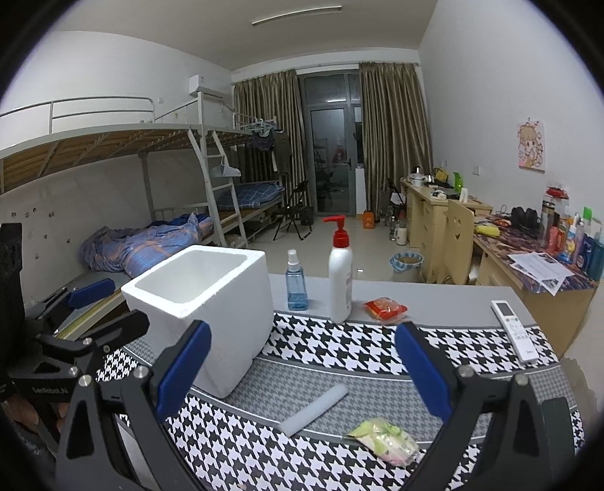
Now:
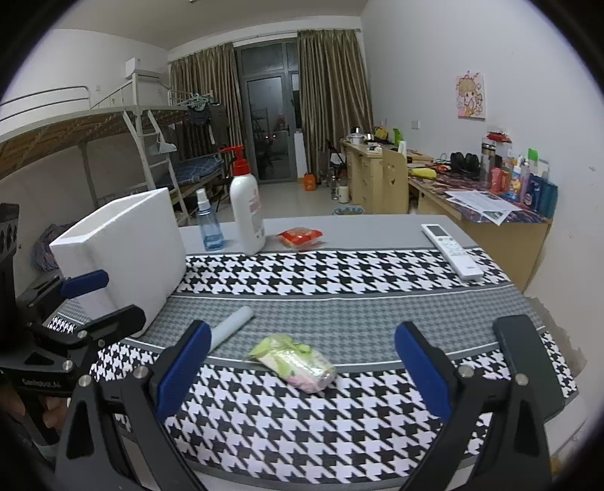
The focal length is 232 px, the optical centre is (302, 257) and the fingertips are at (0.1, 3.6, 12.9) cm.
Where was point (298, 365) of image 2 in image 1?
[393, 446]
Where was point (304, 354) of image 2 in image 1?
[398, 437]
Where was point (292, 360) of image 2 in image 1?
[388, 442]
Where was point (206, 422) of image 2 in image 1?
[301, 488]
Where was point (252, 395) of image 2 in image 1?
[346, 466]
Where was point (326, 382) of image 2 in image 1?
[412, 459]
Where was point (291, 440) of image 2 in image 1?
out of view
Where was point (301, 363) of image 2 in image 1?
[396, 445]
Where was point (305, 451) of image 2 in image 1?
out of view
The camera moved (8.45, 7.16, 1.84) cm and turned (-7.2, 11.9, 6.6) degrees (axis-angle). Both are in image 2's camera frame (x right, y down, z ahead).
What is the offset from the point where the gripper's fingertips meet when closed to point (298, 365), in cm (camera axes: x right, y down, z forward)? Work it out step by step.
Same point in image 1: (393, 446)
Lens distortion: too large to triangulate
Depth by eye ~ 19.9 cm
Right of the camera ~ -0.4 cm
Down from the camera ~ 10.0 cm
Offset = (right, down, depth) - fingertips = (-0.4, 10.0, 19.9) - (0.1, 3.6, 12.9) = (-0.5, 6.4, 7.0) cm
Would the fingertips close on that exact spot? no
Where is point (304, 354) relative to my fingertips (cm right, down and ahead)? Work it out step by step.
Same point in image 1: (398, 437)
Lens distortion: too large to triangulate
Depth by eye ~ 20.7 cm
Right of the camera ~ 0.2 cm
Down from the camera ~ 9.3 cm
Offset = (right, down, depth) - fingertips = (0.2, 9.3, 20.7) - (0.1, 3.6, 12.9) = (0.1, 5.7, 7.8) cm
Would the fingertips close on that exact spot? no
